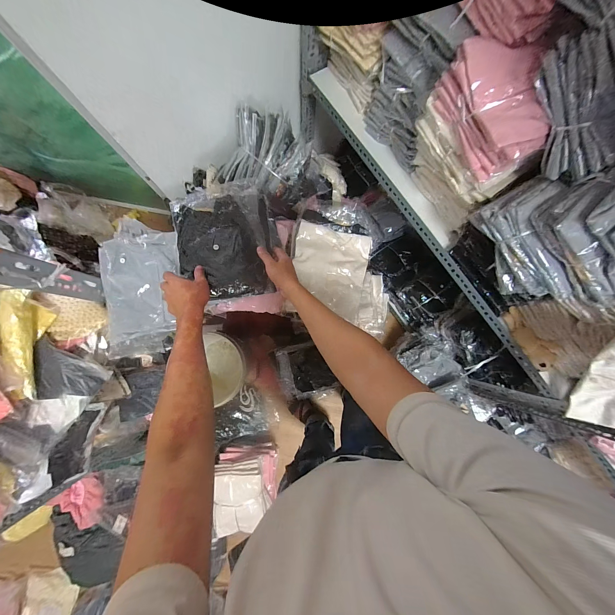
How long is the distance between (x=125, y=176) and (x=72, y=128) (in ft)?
0.842

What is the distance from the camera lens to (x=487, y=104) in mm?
477

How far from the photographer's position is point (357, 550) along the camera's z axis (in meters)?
0.216

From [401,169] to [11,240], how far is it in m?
1.100

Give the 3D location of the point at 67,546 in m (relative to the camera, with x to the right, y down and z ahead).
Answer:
(-1.017, 1.014, 1.109)

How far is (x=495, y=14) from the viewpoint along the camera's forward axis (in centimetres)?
43.9

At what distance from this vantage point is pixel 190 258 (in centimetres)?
61.3

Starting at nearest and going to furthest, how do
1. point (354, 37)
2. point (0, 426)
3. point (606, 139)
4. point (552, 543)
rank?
point (552, 543), point (606, 139), point (0, 426), point (354, 37)

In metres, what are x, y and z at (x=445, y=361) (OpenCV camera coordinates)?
(0.588, 0.230, 1.119)

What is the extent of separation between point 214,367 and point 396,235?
1122mm

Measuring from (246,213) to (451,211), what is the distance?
0.564 metres

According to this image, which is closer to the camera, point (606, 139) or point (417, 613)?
point (417, 613)

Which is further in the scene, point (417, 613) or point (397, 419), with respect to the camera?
point (397, 419)

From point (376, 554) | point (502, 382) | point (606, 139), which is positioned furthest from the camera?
point (502, 382)

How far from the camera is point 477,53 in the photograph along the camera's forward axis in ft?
1.451

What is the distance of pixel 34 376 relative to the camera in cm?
59.0

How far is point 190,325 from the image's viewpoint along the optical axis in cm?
46.9

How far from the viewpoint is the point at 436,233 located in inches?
31.29

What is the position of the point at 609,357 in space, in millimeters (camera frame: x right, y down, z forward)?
(549, 91, 476)

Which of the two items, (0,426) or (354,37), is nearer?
(0,426)

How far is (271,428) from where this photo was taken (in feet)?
4.252

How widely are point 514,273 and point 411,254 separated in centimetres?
70.5

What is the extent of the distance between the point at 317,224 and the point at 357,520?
0.663 metres
